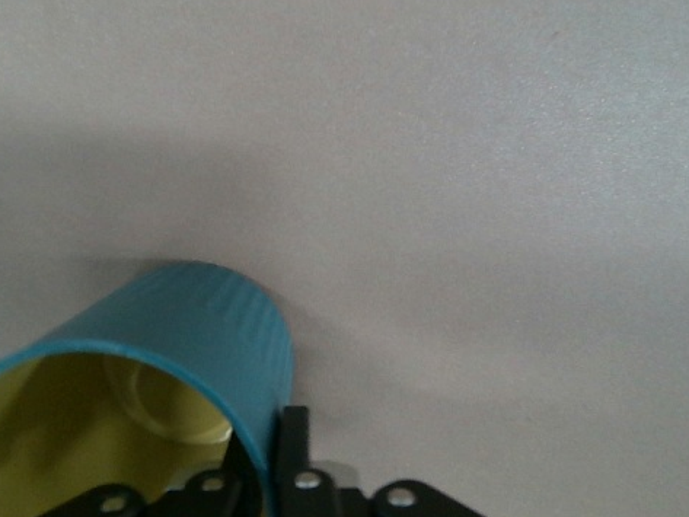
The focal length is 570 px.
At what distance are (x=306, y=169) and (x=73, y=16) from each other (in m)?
0.097

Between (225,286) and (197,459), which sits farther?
(197,459)

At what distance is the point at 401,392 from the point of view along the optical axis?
22.3 cm

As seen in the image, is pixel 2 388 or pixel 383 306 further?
pixel 383 306

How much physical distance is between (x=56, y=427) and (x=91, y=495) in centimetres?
8.0

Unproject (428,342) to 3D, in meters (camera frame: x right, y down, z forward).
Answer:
(0.032, 0.032, 0.219)

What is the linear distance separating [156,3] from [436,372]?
0.552ft

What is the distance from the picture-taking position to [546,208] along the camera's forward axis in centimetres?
20.9

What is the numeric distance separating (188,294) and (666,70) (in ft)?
0.591

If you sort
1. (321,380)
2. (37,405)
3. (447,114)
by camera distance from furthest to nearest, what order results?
1. (321,380)
2. (447,114)
3. (37,405)

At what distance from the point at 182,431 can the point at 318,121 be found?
0.128m

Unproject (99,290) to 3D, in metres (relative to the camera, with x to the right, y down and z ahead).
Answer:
(-0.092, 0.012, 0.208)

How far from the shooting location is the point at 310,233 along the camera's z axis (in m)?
0.206

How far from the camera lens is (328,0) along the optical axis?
18.7 cm

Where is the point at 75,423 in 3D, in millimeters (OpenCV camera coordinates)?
(-91, 55, 187)

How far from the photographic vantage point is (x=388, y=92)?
0.642ft

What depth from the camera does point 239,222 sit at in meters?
0.203

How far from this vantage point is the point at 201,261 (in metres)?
0.206

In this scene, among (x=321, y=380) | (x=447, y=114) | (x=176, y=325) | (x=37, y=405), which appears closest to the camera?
(x=176, y=325)

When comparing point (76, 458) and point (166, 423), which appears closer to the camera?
point (76, 458)

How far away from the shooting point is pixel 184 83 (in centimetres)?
19.1

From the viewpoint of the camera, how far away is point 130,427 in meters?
0.209

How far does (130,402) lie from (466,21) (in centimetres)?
18.6
